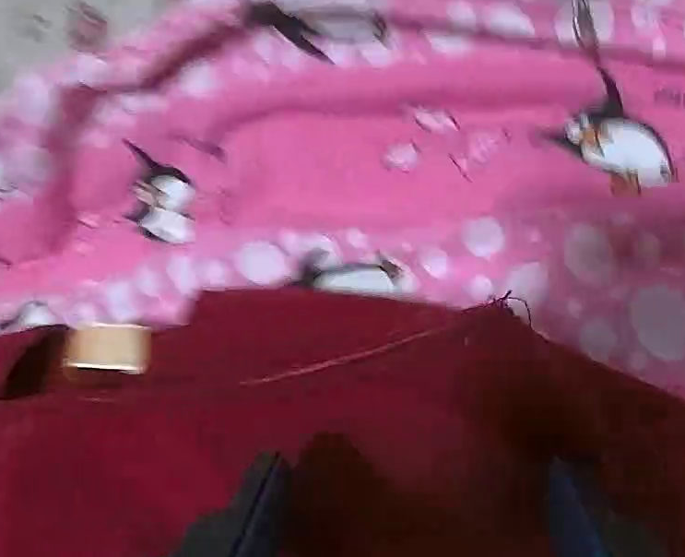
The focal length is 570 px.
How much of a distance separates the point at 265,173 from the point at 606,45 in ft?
0.435

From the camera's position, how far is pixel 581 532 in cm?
8.5

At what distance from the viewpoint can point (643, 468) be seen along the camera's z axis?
0.347ft

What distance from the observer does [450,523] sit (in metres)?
0.118

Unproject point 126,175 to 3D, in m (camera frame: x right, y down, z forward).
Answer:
(-0.100, -0.048, 0.248)

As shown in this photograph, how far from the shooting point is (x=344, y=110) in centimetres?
20.1

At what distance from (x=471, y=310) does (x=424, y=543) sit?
0.064 meters

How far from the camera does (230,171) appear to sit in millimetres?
225

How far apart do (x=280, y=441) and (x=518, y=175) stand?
0.361 feet

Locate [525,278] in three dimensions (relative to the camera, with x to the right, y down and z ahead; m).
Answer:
(0.056, 0.000, 0.167)

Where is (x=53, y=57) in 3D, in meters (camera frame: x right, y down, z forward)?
(-0.151, -0.115, 0.252)

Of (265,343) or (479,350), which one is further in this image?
(265,343)

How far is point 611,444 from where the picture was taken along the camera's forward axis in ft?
0.367

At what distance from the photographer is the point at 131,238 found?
0.843ft

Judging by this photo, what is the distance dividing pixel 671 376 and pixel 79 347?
20.9cm

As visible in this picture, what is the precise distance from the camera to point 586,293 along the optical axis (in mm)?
156

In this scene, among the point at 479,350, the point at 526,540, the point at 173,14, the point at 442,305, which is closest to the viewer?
the point at 526,540

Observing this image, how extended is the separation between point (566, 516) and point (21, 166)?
264 millimetres

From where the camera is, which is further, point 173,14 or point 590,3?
point 173,14

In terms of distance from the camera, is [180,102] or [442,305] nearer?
[442,305]

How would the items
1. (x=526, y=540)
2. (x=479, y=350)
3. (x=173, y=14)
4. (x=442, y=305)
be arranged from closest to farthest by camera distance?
(x=526, y=540)
(x=479, y=350)
(x=442, y=305)
(x=173, y=14)

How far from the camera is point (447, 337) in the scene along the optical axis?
14.3cm

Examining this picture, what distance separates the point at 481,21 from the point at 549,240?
0.075 m
